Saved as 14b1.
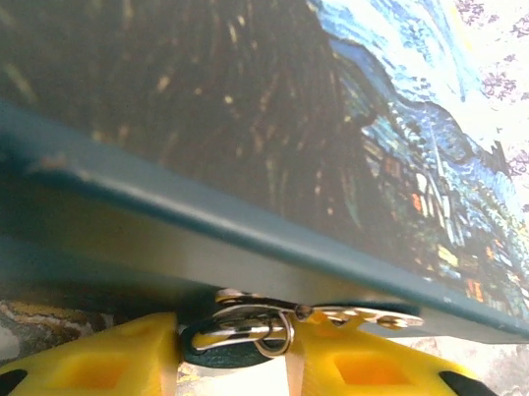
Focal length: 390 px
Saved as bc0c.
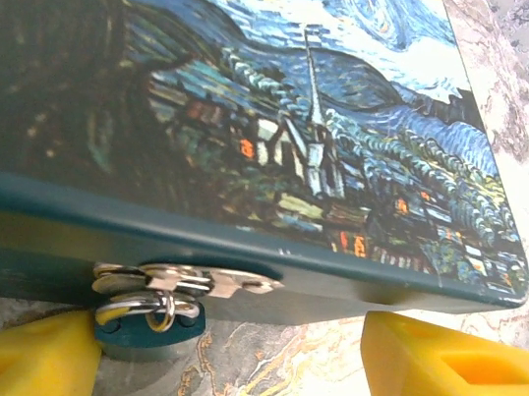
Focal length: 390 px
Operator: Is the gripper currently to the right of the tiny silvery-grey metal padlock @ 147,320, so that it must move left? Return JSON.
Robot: {"value": true}
